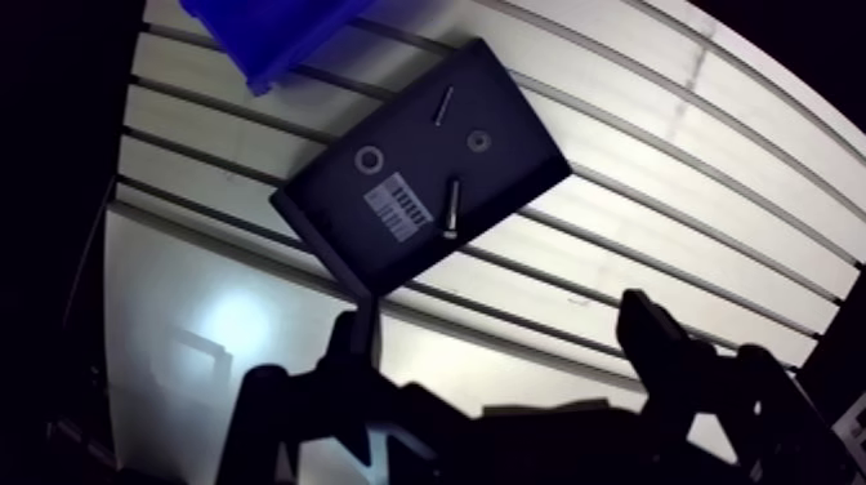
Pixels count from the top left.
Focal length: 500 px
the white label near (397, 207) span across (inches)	1.4
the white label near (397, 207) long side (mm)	51
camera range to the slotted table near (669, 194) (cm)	39.0
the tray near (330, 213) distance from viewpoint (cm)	41.5
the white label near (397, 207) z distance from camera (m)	0.408
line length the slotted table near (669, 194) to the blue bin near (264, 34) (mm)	368
